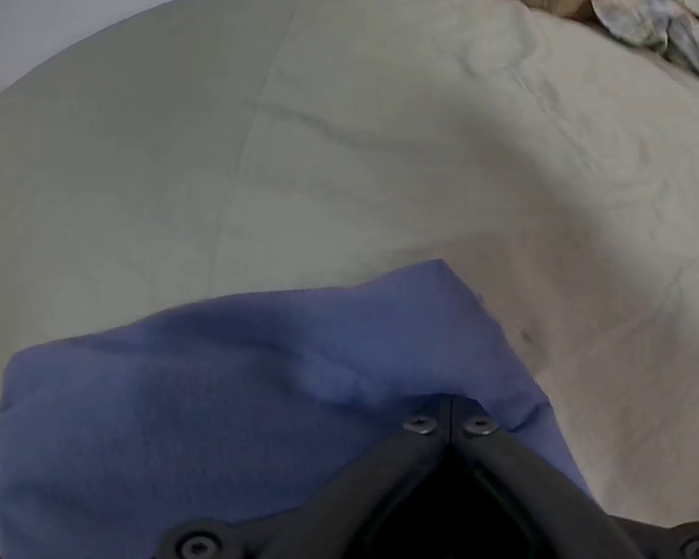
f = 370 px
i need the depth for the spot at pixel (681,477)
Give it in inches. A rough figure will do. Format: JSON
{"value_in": 4}
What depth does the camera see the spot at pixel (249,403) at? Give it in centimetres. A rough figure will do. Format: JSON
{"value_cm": 14}
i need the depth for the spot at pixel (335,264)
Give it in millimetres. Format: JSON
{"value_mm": 183}
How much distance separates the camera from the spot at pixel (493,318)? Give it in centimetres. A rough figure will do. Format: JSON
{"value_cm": 14}
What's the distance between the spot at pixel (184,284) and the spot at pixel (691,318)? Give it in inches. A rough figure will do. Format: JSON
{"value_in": 11}
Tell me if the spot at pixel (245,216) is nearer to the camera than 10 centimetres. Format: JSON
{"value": false}
